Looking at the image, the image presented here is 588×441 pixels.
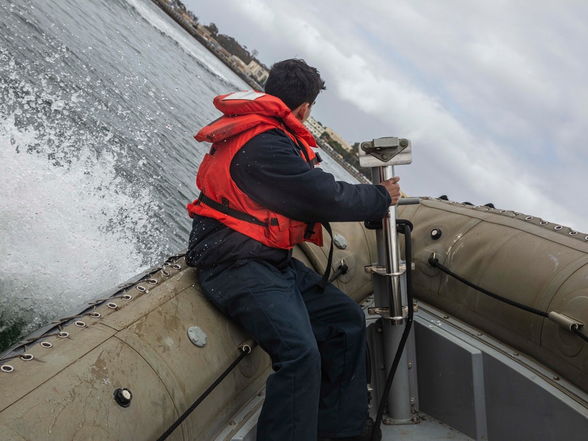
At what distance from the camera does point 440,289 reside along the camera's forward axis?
2.93 m

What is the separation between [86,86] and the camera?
412 inches

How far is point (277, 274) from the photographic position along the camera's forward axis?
2.16m

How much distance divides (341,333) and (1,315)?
2.09 m

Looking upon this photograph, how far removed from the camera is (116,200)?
6266 mm

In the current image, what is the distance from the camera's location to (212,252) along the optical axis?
84.6 inches

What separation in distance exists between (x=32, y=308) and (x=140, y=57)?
15052mm

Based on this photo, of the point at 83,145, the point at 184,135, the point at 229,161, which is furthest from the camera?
the point at 184,135

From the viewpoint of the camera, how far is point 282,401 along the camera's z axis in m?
1.91

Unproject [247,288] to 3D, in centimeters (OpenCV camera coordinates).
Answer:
(-17, 24, 205)

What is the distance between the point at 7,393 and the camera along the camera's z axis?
149 cm

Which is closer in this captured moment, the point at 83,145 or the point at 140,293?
the point at 140,293

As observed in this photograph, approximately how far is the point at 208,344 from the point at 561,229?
1706 millimetres

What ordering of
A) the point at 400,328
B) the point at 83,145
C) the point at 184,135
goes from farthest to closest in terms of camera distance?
1. the point at 184,135
2. the point at 83,145
3. the point at 400,328

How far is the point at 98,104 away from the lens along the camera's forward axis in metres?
9.92

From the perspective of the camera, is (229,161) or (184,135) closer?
(229,161)

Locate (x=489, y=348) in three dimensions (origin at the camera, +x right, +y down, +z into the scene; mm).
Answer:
(875, 571, 2589)

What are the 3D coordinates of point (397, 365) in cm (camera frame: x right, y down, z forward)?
(44, 61, 243)

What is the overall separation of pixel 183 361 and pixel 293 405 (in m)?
0.40

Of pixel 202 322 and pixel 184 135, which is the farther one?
pixel 184 135

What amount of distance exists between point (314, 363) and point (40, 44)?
36.2ft

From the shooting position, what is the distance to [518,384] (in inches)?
94.1

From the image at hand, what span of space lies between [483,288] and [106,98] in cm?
949
